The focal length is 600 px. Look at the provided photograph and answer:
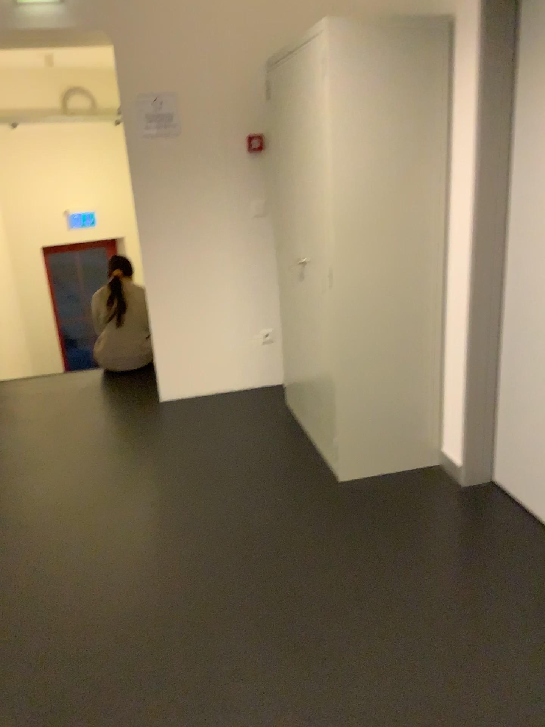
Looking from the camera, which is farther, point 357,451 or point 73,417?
point 73,417

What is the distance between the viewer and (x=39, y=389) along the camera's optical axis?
4.31m

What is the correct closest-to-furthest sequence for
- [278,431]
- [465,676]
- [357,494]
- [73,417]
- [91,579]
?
[465,676]
[91,579]
[357,494]
[278,431]
[73,417]

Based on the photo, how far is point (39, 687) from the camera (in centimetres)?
177

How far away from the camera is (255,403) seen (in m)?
3.82

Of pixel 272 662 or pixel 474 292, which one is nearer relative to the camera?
pixel 272 662

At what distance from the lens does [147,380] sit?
439 cm

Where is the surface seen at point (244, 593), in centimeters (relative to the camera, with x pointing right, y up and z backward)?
(-9, -83, -210)

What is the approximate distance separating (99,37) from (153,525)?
255 cm

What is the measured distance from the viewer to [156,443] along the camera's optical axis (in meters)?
3.32

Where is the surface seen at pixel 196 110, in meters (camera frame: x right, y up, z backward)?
(-0.43, 1.39, -3.43)

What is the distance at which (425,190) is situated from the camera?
2.50m

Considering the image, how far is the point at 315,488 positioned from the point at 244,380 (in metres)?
1.35

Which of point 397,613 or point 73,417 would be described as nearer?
point 397,613

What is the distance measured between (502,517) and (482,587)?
18.4 inches

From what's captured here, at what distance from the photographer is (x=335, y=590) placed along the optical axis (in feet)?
6.85

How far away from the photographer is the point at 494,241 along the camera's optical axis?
7.67 ft

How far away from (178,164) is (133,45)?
0.65 meters

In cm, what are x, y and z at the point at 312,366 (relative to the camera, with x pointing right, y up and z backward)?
(19, -5, -285)

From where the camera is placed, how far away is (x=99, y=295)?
14.5 feet

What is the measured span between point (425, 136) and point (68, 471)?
2287 mm

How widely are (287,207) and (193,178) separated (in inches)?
34.6

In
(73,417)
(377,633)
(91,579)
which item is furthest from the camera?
(73,417)
